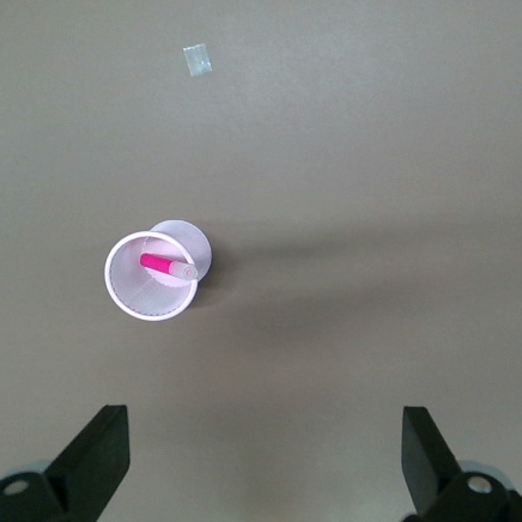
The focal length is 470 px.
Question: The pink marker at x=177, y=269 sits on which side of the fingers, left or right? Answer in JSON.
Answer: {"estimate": "left"}

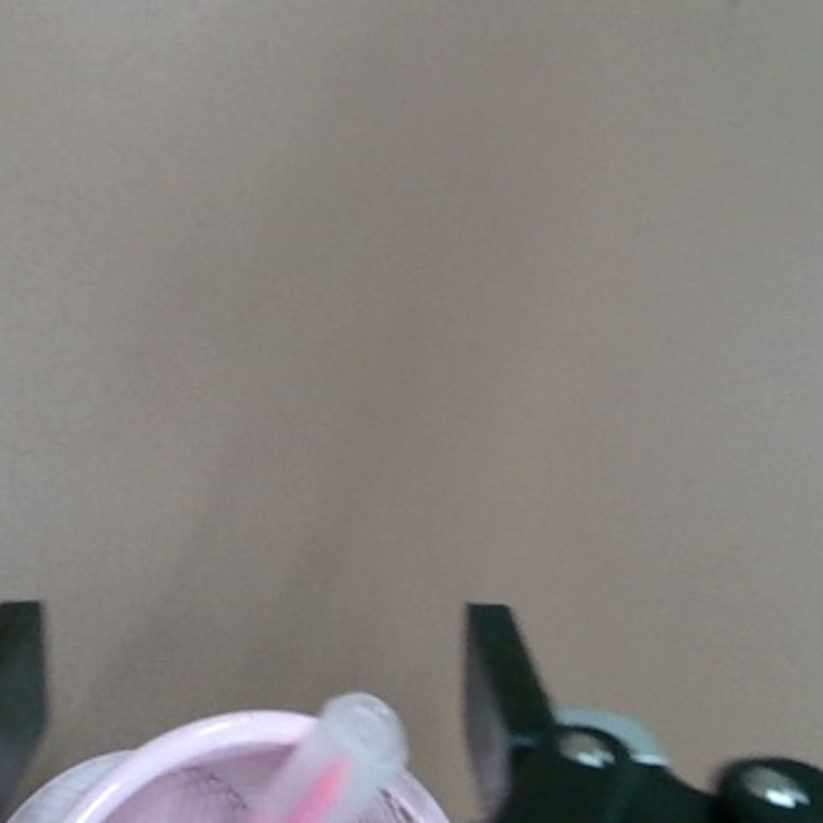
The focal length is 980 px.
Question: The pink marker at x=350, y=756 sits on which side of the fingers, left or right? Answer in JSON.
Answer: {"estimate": "right"}

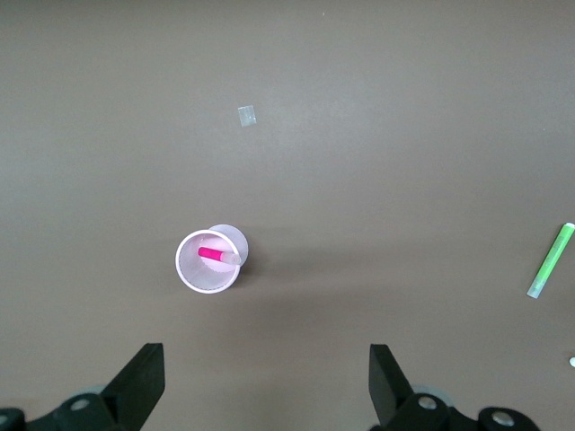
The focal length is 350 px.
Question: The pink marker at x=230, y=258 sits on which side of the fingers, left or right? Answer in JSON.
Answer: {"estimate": "left"}

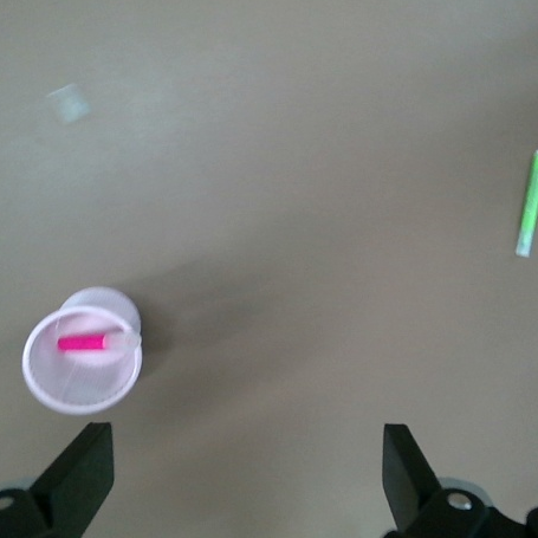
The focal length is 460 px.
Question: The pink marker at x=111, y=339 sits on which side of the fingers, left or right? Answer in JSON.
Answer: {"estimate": "left"}

